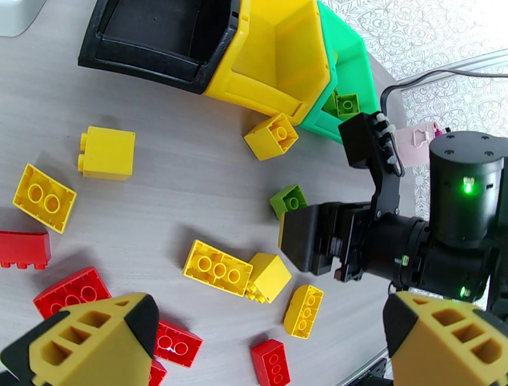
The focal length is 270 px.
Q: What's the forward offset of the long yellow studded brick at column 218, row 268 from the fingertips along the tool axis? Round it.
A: About 11 centimetres, forward only.
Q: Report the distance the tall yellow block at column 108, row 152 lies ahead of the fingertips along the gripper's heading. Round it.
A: Something like 10 centimetres.
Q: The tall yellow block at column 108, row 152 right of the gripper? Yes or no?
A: no
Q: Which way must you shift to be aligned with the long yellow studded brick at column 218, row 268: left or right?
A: Left, as far as I can tell.
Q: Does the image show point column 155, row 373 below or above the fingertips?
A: In the image, point column 155, row 373 is below the fingertips.
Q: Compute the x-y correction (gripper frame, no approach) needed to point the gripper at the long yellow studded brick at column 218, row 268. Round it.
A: Move 4 centimetres to the left and 8 centimetres down.
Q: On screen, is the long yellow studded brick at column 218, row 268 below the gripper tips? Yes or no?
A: No.
